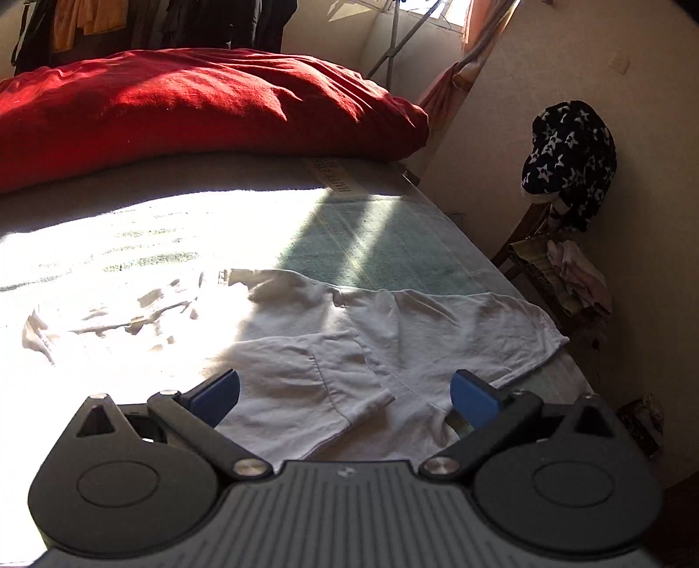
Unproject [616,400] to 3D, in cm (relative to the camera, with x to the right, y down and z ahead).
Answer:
(121.0, 47.5, 102.1)

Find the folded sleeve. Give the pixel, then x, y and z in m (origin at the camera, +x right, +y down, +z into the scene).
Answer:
[306, 376], at (-0.033, 0.069, 0.264)

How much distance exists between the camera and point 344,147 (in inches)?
23.33

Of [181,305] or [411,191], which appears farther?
[411,191]

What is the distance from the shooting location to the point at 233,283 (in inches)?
11.86

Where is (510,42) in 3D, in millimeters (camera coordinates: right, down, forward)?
(815, -1250, 1095)

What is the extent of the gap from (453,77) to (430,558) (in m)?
1.937

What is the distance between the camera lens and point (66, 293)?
0.223 meters

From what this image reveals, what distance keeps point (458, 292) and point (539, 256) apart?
695mm

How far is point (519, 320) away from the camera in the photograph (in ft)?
1.501

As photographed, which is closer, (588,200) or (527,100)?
(588,200)

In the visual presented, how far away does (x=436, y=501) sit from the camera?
0.154 ft

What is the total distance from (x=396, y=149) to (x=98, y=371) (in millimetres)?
684

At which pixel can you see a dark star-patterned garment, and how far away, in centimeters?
[569,149], 73.4 centimeters

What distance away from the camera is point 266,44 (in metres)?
1.292

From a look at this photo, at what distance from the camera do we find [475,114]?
138.6cm

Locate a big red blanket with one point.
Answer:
[196,100]

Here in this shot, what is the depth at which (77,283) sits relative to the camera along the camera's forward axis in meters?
0.236

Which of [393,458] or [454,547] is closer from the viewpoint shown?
[454,547]

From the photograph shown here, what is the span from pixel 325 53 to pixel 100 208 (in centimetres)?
233.3
